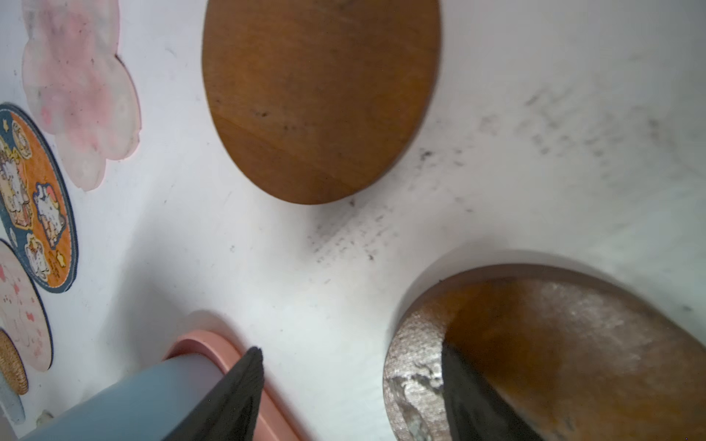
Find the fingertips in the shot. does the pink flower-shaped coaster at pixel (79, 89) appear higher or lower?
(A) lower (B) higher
B

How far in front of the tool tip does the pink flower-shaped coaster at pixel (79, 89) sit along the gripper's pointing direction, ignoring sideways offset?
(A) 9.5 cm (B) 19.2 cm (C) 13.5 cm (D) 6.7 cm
C

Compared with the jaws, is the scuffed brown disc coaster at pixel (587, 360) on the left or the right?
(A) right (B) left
A

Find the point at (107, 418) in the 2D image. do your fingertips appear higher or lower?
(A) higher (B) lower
A

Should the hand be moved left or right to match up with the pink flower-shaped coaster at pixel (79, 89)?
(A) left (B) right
A

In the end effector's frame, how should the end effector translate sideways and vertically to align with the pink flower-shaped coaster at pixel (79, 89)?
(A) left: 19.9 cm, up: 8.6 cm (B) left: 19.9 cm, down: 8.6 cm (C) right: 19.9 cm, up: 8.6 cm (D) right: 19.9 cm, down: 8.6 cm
A

